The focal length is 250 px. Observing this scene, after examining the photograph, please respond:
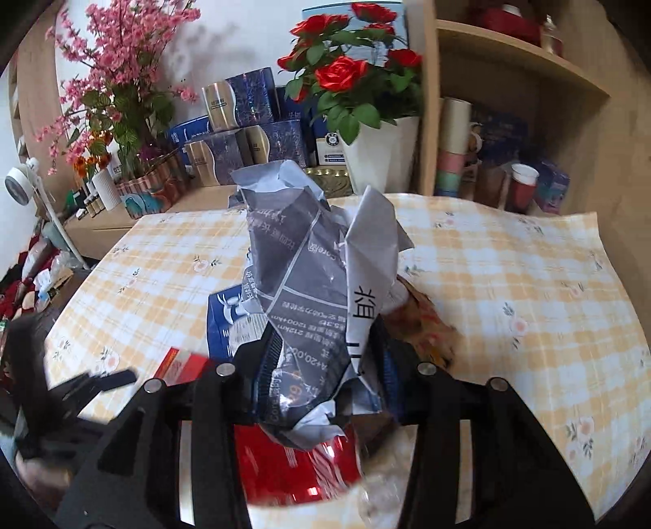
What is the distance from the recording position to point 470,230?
1.239ft

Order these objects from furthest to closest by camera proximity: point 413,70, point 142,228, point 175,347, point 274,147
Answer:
point 274,147 > point 142,228 > point 413,70 > point 175,347

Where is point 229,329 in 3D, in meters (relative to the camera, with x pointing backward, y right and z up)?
(-0.259, -0.108, -0.077)

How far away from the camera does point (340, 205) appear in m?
0.467

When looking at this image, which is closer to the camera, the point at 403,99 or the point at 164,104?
the point at 403,99

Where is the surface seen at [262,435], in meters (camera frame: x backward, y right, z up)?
(-0.136, -0.043, -0.119)

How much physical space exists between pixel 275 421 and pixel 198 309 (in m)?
0.287

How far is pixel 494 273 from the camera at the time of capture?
0.302 m

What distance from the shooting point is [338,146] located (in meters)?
0.670

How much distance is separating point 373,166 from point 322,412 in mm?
449

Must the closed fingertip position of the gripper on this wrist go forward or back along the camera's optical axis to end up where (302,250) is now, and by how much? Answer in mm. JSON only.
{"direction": "back", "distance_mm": 38}

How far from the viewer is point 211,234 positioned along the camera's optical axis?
1.486ft

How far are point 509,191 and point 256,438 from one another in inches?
24.11

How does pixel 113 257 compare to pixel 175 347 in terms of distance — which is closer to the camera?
pixel 175 347

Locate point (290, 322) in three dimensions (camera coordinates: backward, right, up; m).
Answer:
(-0.085, -0.012, -0.021)

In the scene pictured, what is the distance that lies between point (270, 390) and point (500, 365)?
0.828ft

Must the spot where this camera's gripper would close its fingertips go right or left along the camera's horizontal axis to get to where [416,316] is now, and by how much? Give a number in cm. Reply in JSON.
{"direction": "right", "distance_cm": 7.9}

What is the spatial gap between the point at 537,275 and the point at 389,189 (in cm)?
32.6

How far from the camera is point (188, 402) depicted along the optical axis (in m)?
0.063

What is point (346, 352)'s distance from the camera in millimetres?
82

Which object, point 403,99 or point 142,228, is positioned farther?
point 142,228

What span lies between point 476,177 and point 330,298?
54.9cm

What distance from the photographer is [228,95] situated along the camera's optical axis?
54.3cm

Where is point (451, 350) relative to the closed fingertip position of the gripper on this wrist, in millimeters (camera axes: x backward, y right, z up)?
(-67, 112, -45)

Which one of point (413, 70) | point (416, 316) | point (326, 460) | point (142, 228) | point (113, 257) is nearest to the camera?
point (326, 460)

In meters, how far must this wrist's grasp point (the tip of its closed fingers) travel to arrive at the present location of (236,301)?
0.179

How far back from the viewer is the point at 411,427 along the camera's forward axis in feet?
0.593
